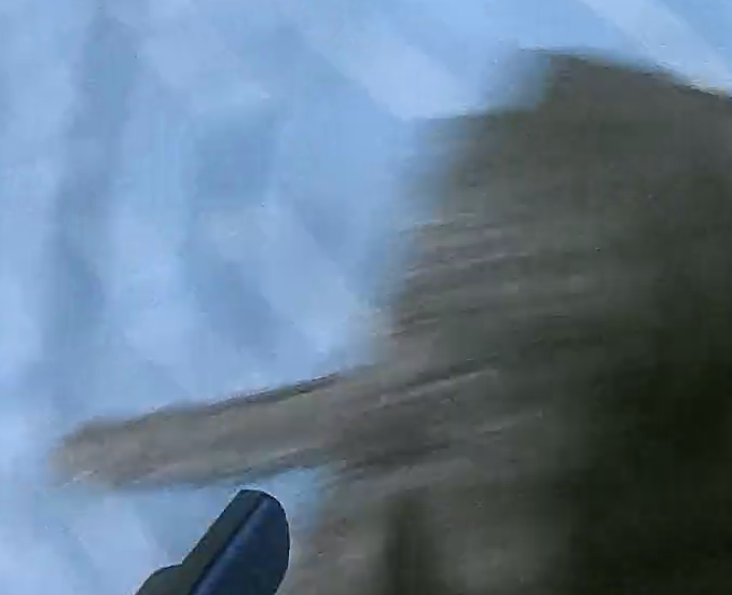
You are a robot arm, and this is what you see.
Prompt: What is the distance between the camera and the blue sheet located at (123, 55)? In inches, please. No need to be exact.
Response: approx. 10 in

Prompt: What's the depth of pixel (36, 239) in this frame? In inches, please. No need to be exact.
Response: approx. 10 in

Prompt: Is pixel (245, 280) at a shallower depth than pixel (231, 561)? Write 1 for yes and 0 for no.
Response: 0

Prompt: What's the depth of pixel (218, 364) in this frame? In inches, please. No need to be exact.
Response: approx. 9 in

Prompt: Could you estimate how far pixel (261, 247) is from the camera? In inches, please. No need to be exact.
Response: approx. 9 in

